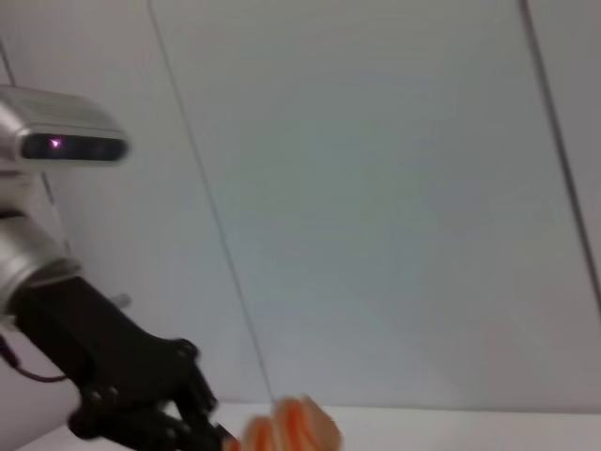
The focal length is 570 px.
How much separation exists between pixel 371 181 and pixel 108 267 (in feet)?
1.773

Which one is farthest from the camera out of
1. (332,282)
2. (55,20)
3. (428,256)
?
(55,20)

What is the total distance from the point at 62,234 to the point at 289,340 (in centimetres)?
52.6

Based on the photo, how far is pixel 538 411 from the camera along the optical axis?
0.523 meters

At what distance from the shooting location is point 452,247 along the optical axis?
1.756 feet

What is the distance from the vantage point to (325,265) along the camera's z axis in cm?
63.5

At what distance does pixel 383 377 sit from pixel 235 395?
261 mm

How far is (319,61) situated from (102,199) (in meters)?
0.480

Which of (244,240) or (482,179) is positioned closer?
(482,179)

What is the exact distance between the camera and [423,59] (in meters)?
0.506

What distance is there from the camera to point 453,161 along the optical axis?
51.3 centimetres

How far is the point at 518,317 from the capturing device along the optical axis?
1.679 ft

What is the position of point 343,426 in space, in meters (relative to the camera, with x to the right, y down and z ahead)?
(0.040, 0.217, 0.622)

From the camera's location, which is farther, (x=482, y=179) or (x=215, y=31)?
(x=215, y=31)

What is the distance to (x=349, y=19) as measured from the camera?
0.540 metres

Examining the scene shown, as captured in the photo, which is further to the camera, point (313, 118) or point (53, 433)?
point (53, 433)

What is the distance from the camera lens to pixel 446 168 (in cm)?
51.9

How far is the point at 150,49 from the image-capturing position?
28.65 inches

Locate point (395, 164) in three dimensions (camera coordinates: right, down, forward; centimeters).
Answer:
(8.6, -6.0, 54.9)

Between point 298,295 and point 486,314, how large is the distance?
0.228 meters

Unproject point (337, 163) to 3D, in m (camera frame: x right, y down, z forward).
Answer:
(0.032, -0.067, 0.591)

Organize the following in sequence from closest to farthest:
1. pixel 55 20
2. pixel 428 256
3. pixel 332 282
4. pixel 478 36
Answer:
pixel 478 36 → pixel 428 256 → pixel 332 282 → pixel 55 20

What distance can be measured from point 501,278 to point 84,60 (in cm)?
65.4
